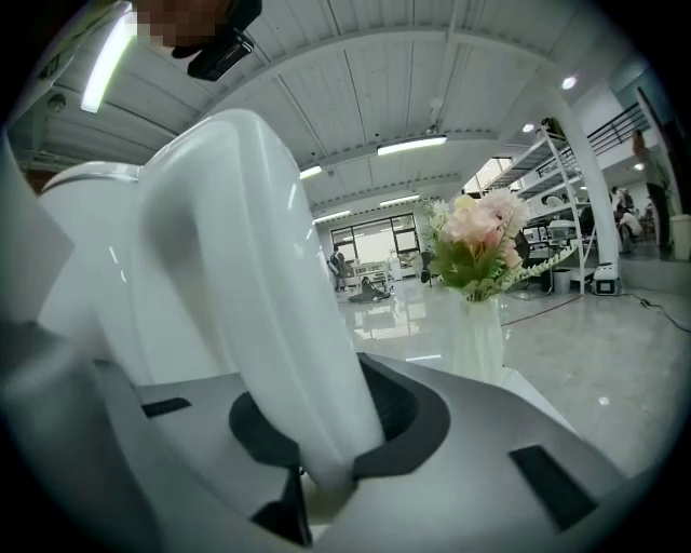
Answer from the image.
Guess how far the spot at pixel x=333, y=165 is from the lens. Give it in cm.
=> about 276.5cm
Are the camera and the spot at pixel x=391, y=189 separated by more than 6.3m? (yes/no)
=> no
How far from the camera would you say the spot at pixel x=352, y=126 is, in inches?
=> about 81.4in
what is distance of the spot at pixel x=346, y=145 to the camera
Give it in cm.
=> about 248.5cm
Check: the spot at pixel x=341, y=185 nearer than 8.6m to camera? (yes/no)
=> yes
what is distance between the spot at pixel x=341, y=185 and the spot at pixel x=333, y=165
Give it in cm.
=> about 119.6cm
